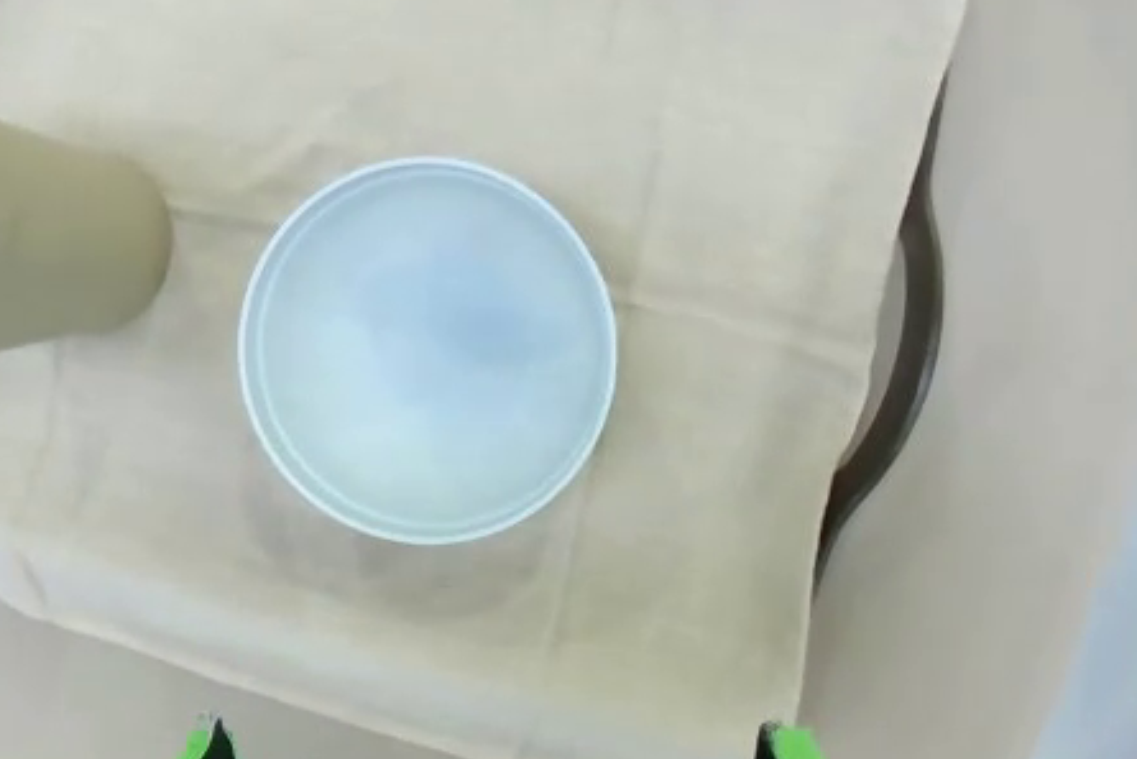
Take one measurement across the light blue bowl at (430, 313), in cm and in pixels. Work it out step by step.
Real size ≈ 12.1 cm
Opposite edges: (427, 159), (427, 543)
Size in pixels = 543 − 159 = 384 px
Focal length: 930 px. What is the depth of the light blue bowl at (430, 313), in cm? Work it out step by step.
Distance = focal length × real size / size in pixels = 930 × 12.1 / 384 = 29.3 cm
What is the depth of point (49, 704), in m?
0.383
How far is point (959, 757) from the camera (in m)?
0.321
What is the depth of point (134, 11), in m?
0.312
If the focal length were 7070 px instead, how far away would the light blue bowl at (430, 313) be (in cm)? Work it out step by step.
Distance = focal length × real size / size in pixels = 7070 × 12.1 / 384 = 222.8 cm
